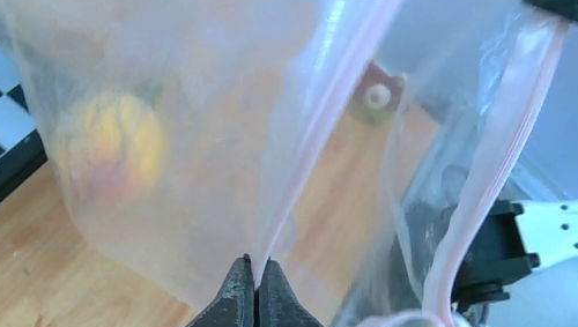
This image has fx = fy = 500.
the point at [38, 157] z distance from camera: 39.6 cm
the point at [271, 290] depth (from camera): 11.2 cm
the point at [494, 320] depth (from camera): 58.3 cm
